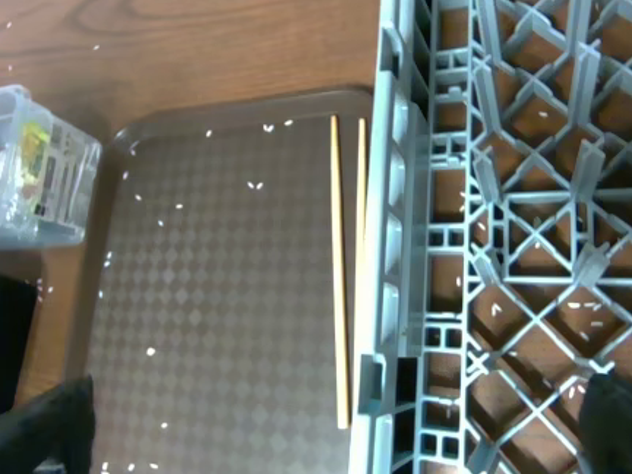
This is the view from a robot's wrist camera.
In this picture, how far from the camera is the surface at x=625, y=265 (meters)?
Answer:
Seen from the camera, the surface at x=625, y=265 lies at a depth of 0.271 meters.
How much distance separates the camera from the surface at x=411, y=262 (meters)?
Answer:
Measured from the camera, the surface at x=411, y=262 is 0.292 meters away.
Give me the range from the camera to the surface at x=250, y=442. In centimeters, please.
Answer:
Relative to the camera, the surface at x=250, y=442 sits at a depth of 35.5 centimeters.
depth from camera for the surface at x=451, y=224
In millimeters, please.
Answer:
The depth of the surface at x=451, y=224 is 318 millimeters.
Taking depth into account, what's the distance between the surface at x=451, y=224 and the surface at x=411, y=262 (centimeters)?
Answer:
The surface at x=451, y=224 and the surface at x=411, y=262 sit about 4.8 centimeters from each other.
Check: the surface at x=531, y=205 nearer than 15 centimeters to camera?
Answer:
No
